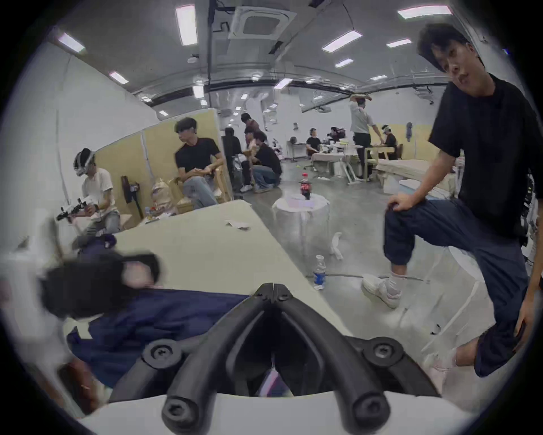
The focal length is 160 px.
farthest of the spot at column 338, row 159 and the spot at column 301, row 84 - the spot at column 301, row 84
the spot at column 281, row 89 z-depth - 6.05 m
the spot at column 159, row 147 range from camera - 1.57 m
the spot at column 316, row 172 depth estimate - 4.15 m
